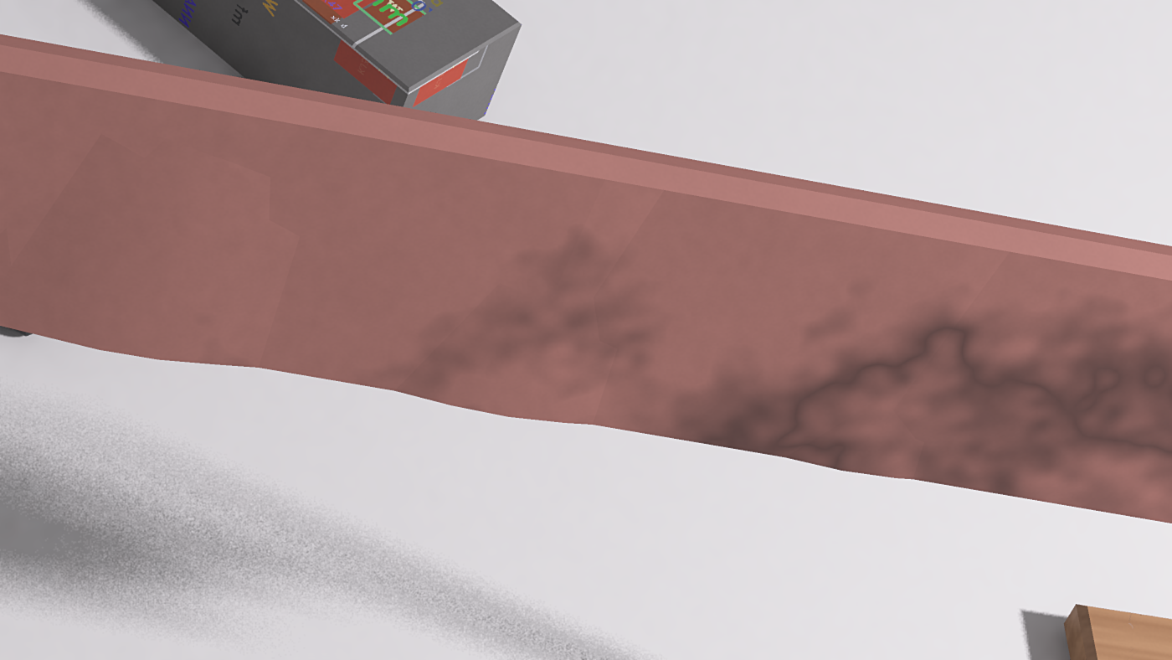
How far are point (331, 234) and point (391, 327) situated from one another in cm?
2.9

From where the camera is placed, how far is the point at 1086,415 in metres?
0.87

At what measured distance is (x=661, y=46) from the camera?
116.9 cm

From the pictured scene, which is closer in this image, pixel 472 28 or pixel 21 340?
pixel 21 340

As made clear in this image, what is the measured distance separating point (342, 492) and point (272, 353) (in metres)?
0.18

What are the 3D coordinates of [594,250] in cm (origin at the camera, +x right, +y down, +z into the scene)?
(0.2, -1.6, 82.7)

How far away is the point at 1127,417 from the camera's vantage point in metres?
0.87

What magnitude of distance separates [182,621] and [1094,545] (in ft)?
0.82

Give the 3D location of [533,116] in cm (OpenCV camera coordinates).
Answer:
(-1.4, -5.7, 113.3)

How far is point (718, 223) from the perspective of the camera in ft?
2.71

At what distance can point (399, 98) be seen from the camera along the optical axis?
3.522 feet

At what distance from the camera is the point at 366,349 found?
84.2cm

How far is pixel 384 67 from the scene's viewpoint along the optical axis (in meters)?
1.07

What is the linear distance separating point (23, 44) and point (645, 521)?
29.9 cm

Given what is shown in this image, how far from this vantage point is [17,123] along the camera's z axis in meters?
0.79

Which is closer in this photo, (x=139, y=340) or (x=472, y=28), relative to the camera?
(x=139, y=340)

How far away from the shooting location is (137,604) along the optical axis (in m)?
0.97

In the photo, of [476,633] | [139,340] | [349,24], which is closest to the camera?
[139,340]

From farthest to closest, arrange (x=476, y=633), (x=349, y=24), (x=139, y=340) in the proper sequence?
(x=349, y=24) → (x=476, y=633) → (x=139, y=340)

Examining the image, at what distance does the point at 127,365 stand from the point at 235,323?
0.643 ft

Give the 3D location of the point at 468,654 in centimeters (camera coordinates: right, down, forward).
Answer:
(-2.8, 7.7, 99.6)

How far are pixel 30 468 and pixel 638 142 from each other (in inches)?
8.73

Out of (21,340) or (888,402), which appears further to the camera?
(21,340)
